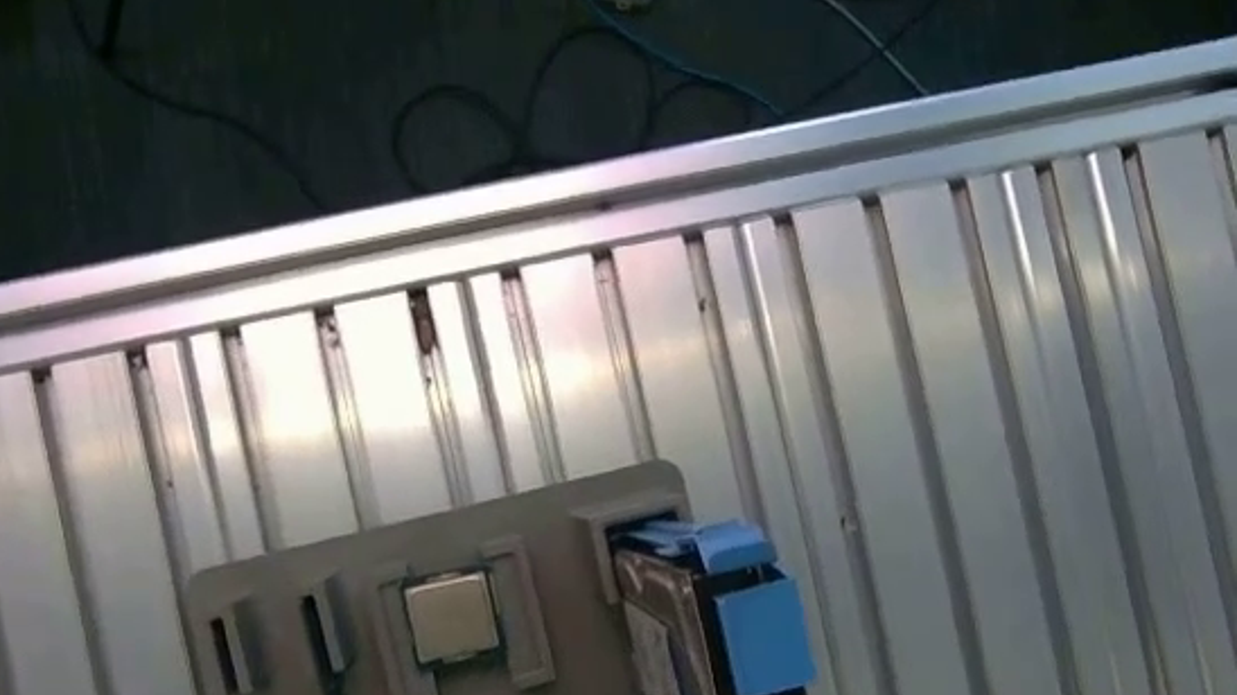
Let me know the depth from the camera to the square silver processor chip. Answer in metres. 0.352
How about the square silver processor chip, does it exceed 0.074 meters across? no
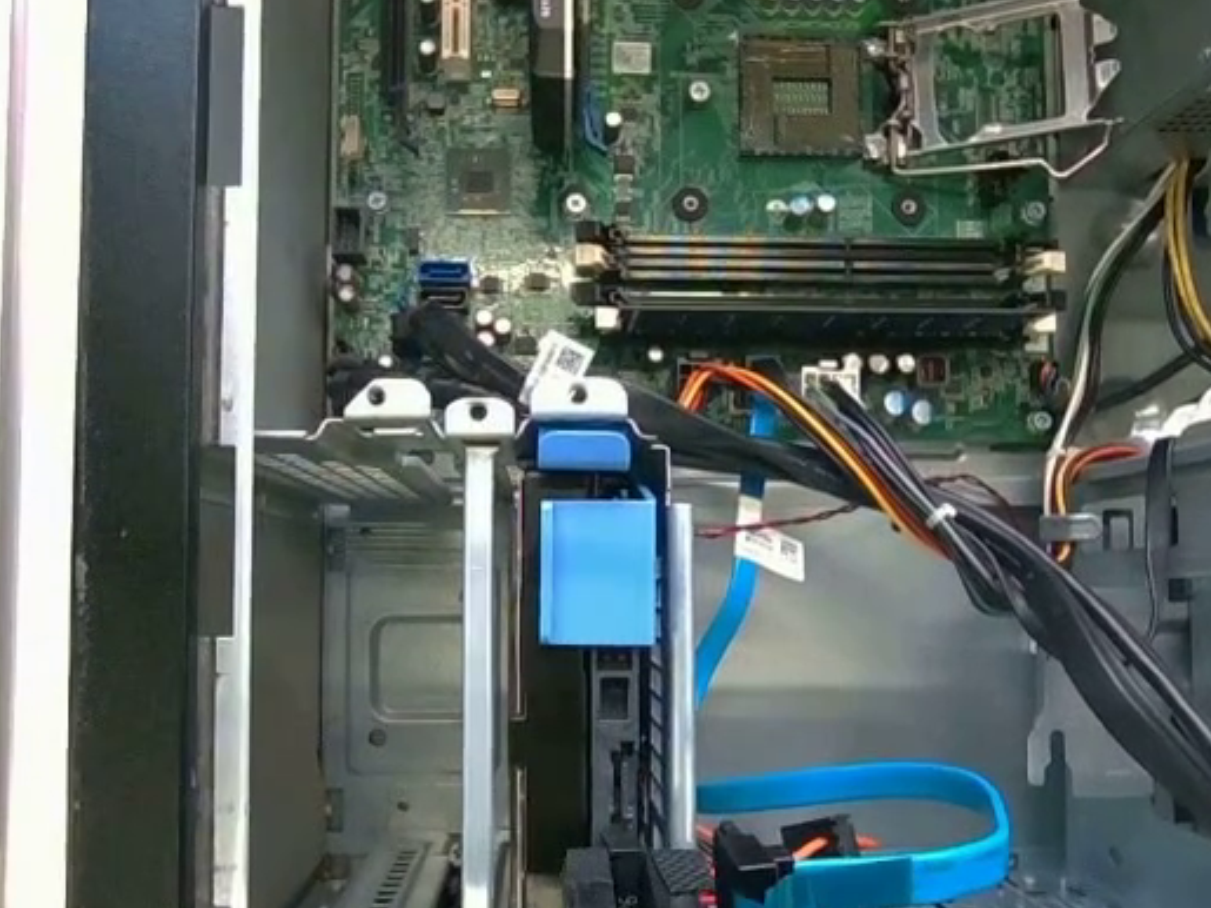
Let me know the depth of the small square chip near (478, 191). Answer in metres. 0.311
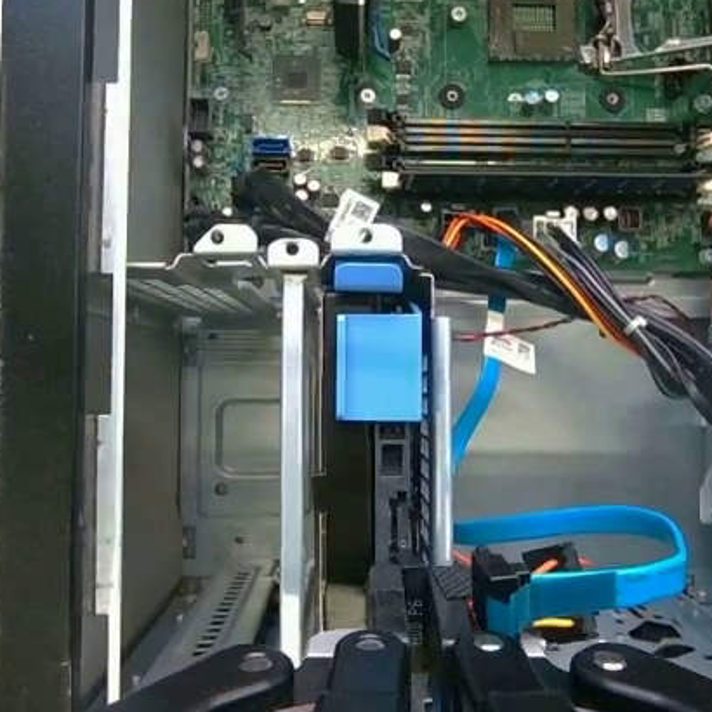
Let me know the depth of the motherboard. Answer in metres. 0.306
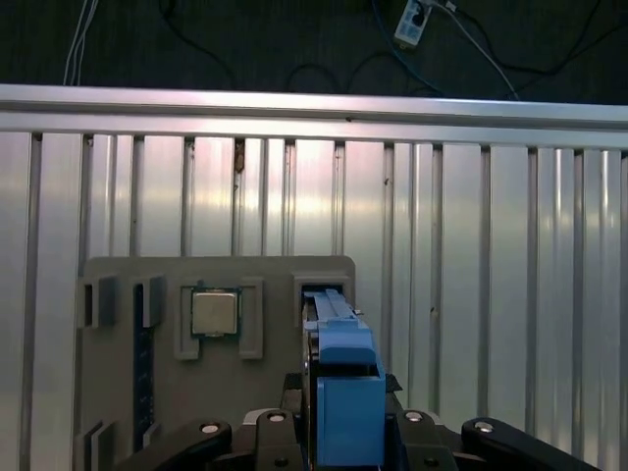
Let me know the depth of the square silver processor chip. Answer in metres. 0.284
